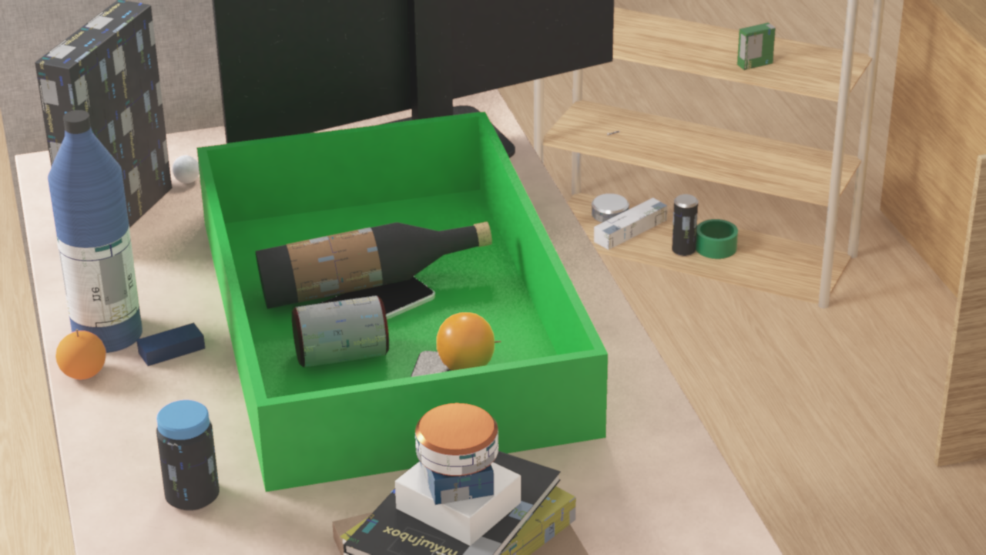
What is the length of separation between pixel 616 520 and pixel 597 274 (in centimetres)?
50.0

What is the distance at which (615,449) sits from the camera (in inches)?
88.67

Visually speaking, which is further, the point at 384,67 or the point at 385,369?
the point at 384,67

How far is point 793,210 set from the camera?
14.706 feet

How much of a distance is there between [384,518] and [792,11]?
3.593m

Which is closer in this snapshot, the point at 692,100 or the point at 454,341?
the point at 454,341

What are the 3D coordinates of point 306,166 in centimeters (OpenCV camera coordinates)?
(-25.4, -15.1, 266.0)

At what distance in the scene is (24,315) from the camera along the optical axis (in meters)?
4.155

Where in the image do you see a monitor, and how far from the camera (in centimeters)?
[390, 57], 274.3 centimeters

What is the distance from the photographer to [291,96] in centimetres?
270.2

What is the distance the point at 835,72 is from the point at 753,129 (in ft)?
2.723

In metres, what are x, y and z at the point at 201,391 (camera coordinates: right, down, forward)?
(-0.353, 0.139, 2.354)

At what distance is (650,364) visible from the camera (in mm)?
2391

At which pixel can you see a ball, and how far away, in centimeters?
(186, 169), 274.9 centimeters

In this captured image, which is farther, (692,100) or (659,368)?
(692,100)

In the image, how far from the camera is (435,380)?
2.166 metres

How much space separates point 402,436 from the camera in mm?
2198

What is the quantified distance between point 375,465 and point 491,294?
1.276 ft

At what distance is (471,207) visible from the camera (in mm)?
2704
